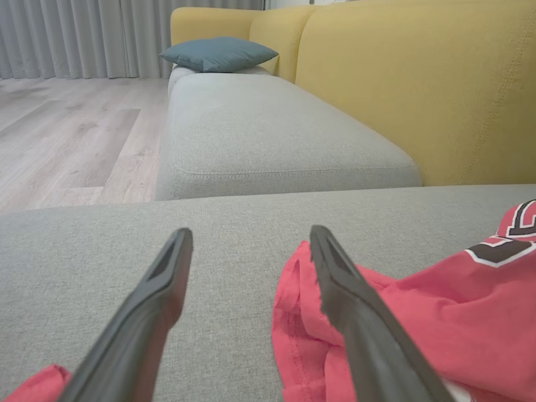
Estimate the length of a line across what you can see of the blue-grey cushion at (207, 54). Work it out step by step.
Actual span ~ 65.1 cm
Edges: (160, 54), (276, 54)
Span in the image = 276 - 160 = 116 px
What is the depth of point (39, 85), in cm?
278.4
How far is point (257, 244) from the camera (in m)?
0.310
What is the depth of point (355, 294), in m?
0.075
